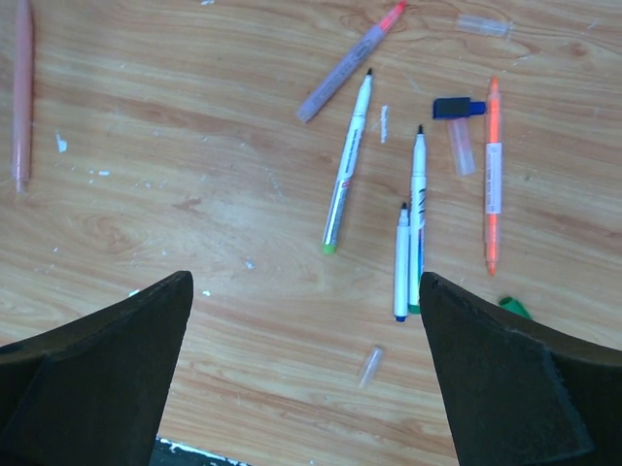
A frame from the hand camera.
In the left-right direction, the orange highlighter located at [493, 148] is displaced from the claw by 133 millimetres right.
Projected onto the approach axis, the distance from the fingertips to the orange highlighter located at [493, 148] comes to 128 millimetres.
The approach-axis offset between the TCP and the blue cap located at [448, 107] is 147 millimetres.
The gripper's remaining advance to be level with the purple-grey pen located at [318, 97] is 160 millimetres.
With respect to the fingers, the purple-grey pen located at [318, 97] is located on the right.
